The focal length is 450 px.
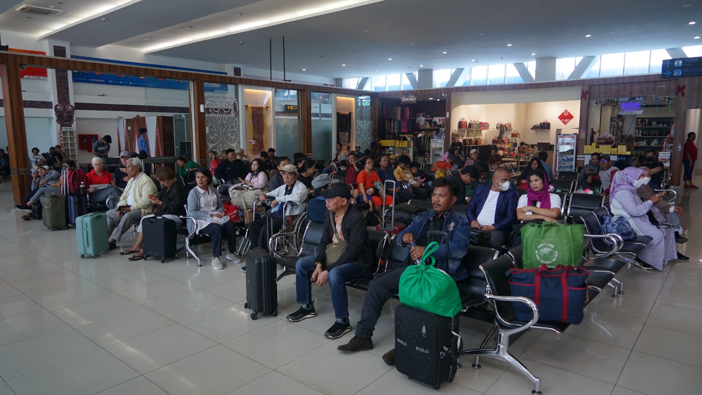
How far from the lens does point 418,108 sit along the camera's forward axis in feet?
58.9

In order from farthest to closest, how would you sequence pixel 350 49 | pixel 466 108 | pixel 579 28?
pixel 466 108 > pixel 350 49 > pixel 579 28

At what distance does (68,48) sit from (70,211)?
8.15m

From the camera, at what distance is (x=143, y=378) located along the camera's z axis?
9.91 ft

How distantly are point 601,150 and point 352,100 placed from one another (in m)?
8.30

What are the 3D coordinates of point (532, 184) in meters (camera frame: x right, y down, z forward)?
(1.97, -0.14, 4.91)

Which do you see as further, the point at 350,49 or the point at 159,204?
the point at 350,49

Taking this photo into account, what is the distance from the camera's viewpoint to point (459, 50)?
13695 millimetres

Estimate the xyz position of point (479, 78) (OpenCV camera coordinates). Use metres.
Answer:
(5.06, -4.68, 17.88)

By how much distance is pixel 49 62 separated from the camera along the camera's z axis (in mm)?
9078

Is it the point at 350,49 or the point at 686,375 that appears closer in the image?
the point at 686,375

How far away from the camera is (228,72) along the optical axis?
57.8 ft

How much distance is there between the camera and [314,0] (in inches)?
356

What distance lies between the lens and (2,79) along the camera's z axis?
9.12 m

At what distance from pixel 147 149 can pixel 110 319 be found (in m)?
10.2

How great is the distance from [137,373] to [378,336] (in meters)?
1.76

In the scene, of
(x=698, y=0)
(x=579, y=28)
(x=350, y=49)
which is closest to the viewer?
(x=698, y=0)

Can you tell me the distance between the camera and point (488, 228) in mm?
4758

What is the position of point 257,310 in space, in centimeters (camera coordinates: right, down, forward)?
(-82, 100, 399)

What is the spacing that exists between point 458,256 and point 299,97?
11771 mm

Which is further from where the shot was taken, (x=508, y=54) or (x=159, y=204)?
(x=508, y=54)

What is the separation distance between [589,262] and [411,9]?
6.53 m

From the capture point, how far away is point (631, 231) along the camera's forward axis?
206 inches
